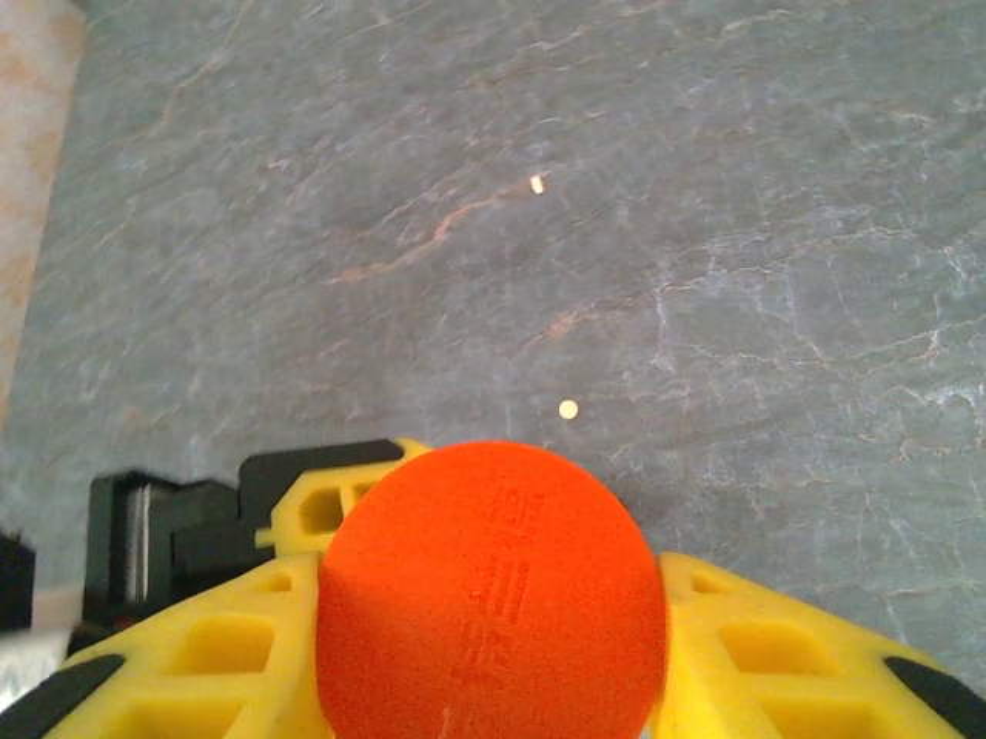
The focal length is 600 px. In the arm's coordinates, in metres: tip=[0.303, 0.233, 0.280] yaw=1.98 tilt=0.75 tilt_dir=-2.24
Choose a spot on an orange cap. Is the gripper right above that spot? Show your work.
Orange cap: pixel (490, 599)
Going straight down, the gripper lands at: (501, 590)
Gap right in the picture ≈ 0.005 m
Gap up in the picture ≈ 0.002 m
Picture right, in the arm's axes = (cos(yaw), sin(yaw)) = (cos(1.98), sin(1.98)) = (-0.398, 0.917)
Picture up, in the arm's axes = (-sin(yaw), cos(yaw)) = (-0.917, -0.398)
Move = gap right × picture right + gap up × picture up = 0.005 × (-0.398, 0.917) + 0.002 × (-0.917, -0.398) = (-0.004, 0.004) m
New position = tip + move = (0.303, 0.233) + (-0.004, 0.004) = (0.299, 0.237) m
Distance to move = √((-0.004)² + 0.004²) = 0.006 m
Lined up (within 0.02 m)? 0.006 < 0.02, so yes
